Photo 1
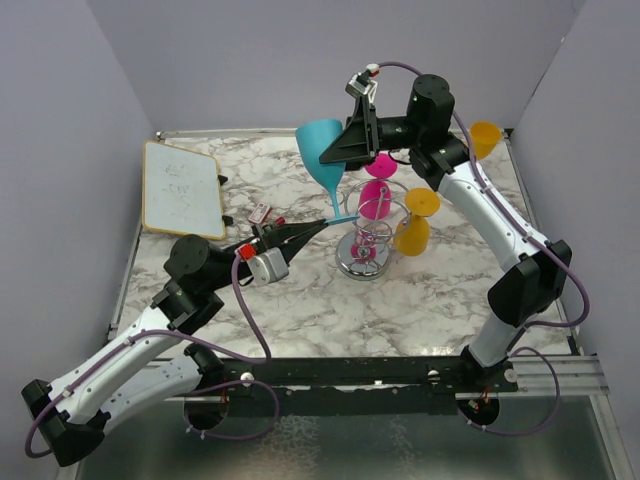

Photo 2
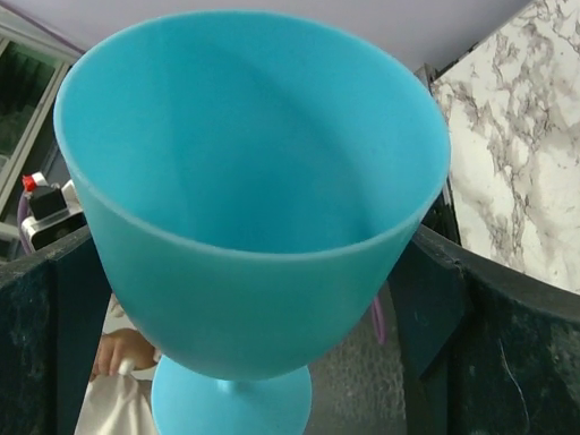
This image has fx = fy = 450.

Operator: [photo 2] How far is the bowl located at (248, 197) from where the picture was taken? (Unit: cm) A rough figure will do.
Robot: 16 centimeters
